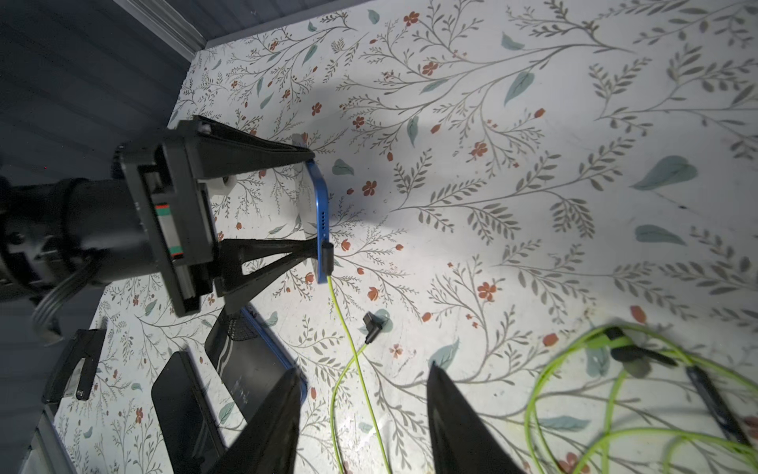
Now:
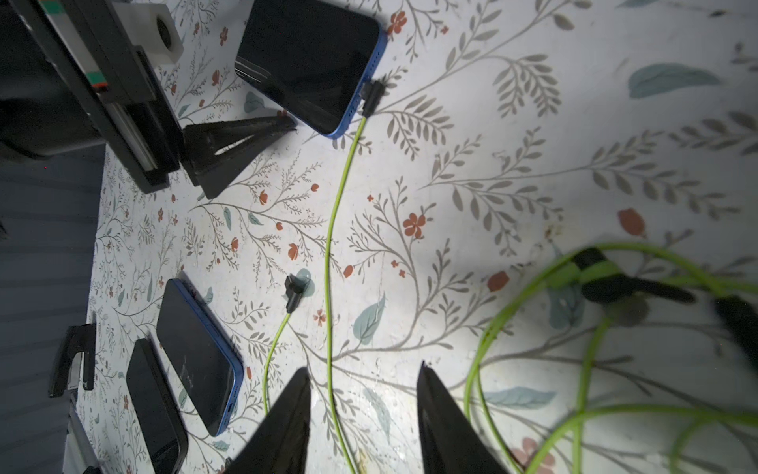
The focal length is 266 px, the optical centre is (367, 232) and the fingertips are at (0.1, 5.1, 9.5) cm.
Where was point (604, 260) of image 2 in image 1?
[624, 335]
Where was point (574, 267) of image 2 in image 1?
[605, 337]
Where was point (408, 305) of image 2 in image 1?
[479, 349]
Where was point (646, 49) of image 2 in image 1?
[645, 215]
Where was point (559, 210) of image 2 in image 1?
[593, 299]
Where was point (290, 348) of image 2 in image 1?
[363, 373]
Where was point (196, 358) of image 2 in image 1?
[255, 375]
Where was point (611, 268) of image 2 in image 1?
[629, 341]
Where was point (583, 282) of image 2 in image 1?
[611, 348]
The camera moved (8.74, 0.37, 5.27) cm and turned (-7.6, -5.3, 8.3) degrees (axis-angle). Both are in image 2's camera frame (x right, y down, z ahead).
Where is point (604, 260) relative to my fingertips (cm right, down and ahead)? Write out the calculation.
In image 1: (624, 335)
Lens distortion: small
Without the rotation = (624, 335) rotated by (7.6, 5.3, -8.3) degrees = (677, 263)
Disparity in x = 677 - 604 = 73 px
Pixels from centre = 677 - 367 = 310 px
Depth = (focal length · move right - pixels from centre · move ahead) / disparity = (266 · 8.74 - 310 · 5.27) / 73 = (2324.84 - 1633.7) / 73 = 691.14 / 73 = 9.5 cm
Right of the camera = (x - centre x) · depth / focal length = (604 - 367) · 9.5 / 266 = 8.5 cm
Down from the camera = (y - centre y) · depth / focal length = (260 - 232) · 9.5 / 266 = 1.0 cm
Offset = (right, down, depth) - fingertips = (8.5, 1.0, 9.5) - (0.1, 5.1, 9.5) = (8.4, -4.1, 0.0) cm
Would closing now pinch that exact spot? no
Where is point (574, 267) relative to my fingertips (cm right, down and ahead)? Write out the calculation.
In image 1: (605, 337)
Lens distortion: small
Without the rotation = (605, 337) rotated by (7.6, 5.3, -8.3) degrees = (655, 267)
Disparity in x = 655 - 574 = 81 px
Pixels from centre = 655 - 367 = 288 px
Depth = (focal length · move right - pixels from centre · move ahead) / disparity = (266 · 8.74 - 288 · 5.27) / 81 = (2324.84 - 1517.76) / 81 = 807.08 / 81 = 10.0 cm
Right of the camera = (x - centre x) · depth / focal length = (574 - 367) · 10.0 / 266 = 7.8 cm
Down from the camera = (y - centre y) · depth / focal length = (267 - 232) · 10.0 / 266 = 1.3 cm
Offset = (right, down, depth) - fingertips = (7.8, 1.3, 10.0) - (0.1, 5.1, 9.5) = (7.7, -3.8, 0.5) cm
Would closing now pinch that exact spot? no
